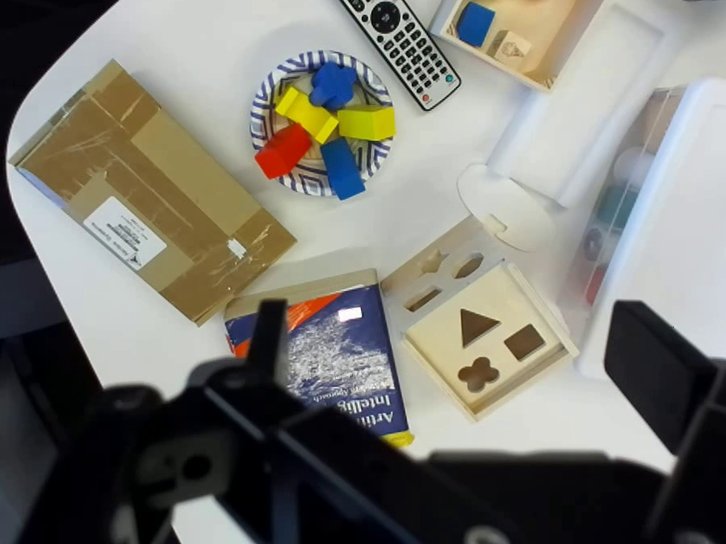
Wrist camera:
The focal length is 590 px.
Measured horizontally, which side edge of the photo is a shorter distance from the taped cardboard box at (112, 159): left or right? left
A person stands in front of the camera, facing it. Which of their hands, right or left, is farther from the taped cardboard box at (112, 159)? left
